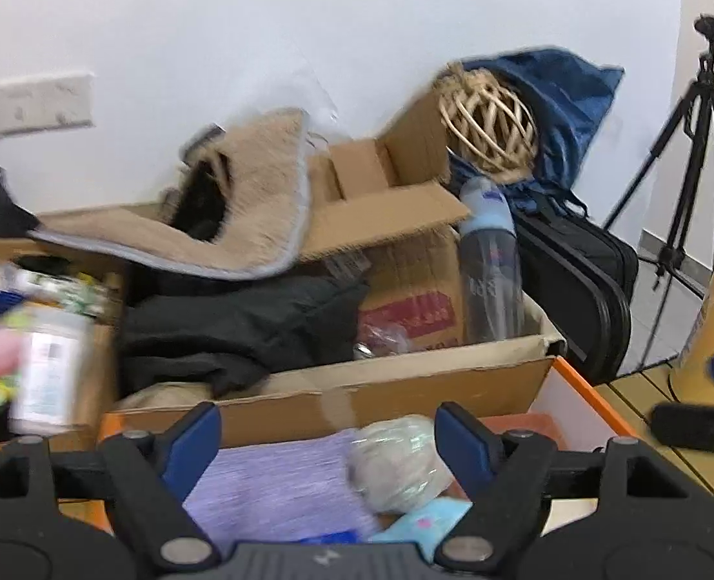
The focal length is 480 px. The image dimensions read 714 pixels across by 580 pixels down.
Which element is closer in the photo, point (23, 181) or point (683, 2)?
point (23, 181)

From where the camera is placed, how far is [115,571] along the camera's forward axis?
0.049 meters

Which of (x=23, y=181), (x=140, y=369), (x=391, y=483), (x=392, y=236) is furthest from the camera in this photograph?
(x=23, y=181)

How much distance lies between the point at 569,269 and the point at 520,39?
2.038ft

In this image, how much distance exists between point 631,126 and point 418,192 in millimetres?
905

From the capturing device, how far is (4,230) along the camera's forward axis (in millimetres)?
493

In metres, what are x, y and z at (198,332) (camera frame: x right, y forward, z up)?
(-0.121, 0.355, -0.033)

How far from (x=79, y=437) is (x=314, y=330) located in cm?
19.2

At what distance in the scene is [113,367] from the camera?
13.72 inches

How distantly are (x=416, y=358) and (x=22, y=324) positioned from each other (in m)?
0.344

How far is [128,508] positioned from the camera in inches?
2.63

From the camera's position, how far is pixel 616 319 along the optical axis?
0.436 metres

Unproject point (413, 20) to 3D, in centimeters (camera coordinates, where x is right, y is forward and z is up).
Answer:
(10.7, 76.9, 48.3)

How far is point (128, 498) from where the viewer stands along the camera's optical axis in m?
0.069

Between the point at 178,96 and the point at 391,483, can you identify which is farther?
the point at 178,96

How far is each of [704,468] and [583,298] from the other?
214mm

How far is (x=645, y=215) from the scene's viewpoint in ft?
3.981

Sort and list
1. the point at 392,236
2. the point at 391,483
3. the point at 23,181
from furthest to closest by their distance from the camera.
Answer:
1. the point at 23,181
2. the point at 392,236
3. the point at 391,483

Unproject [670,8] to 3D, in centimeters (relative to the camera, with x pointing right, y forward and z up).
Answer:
(85.5, 92.3, 75.0)

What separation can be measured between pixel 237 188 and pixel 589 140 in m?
0.629

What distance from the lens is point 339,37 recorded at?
2.444 feet

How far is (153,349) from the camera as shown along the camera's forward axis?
1.191 ft

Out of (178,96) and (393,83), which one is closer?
(178,96)
